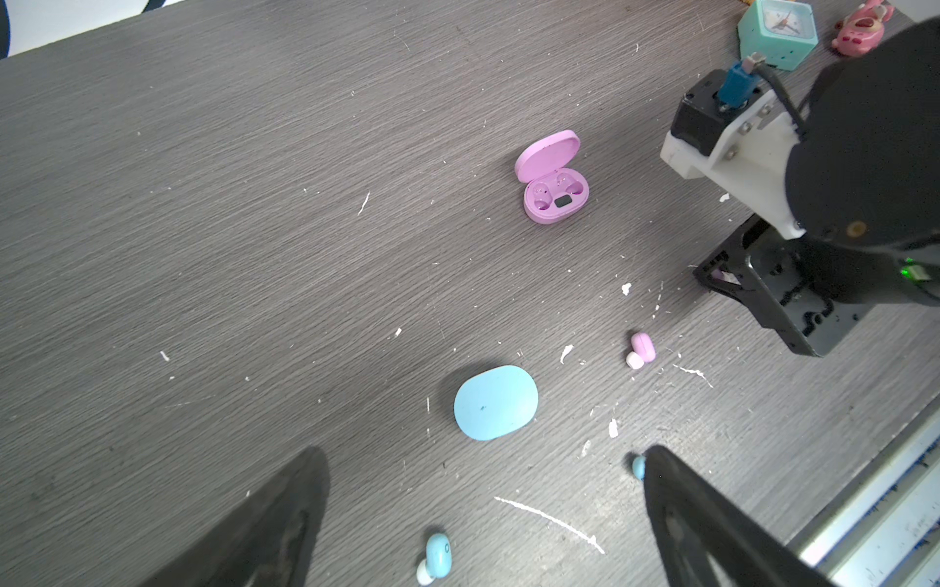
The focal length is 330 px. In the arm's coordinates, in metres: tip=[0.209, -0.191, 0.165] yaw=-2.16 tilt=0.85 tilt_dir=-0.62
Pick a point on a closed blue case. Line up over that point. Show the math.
Closed blue case: at (495, 402)
Going straight down, the gripper lands at: (473, 441)
Gap right in the image ≈ 0.014 m
Gap up in the image ≈ 0.024 m
Image right, in the arm's axes = (cos(yaw), sin(yaw)) = (cos(-2.16), sin(-2.16)) = (-0.556, -0.831)
Image up, in the arm's axes = (-sin(yaw), cos(yaw)) = (0.831, -0.556)
Move = gap right × image right + gap up × image up = 0.014 × (-0.556, -0.831) + 0.024 × (0.831, -0.556) = (0.012, -0.025) m
Target = tip + move = (0.209, -0.191) + (0.012, -0.025) = (0.221, -0.216) m
Length of the move = √(0.012² + (-0.025)²) = 0.028 m
Lined up before the move (within 0.02 m)? 0.028 ≥ 0.02, so no
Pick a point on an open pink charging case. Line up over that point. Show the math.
Open pink charging case: at (554, 188)
Going straight down, the gripper lands at: (473, 441)
Gap right in the image ≈ 0.069 m
Gap up in the image ≈ 0.188 m
Image right, in the arm's axes = (cos(yaw), sin(yaw)) = (cos(-2.16), sin(-2.16)) = (-0.556, -0.831)
Image up, in the arm's axes = (-sin(yaw), cos(yaw)) = (0.831, -0.556)
Move = gap right × image right + gap up × image up = 0.069 × (-0.556, -0.831) + 0.188 × (0.831, -0.556) = (0.118, -0.162) m
Target = tip + move = (0.209, -0.191) + (0.118, -0.162) = (0.327, -0.353) m
Length of the move = √(0.118² + (-0.162)²) = 0.200 m
Lined up before the move (within 0.02 m)? 0.200 ≥ 0.02, so no
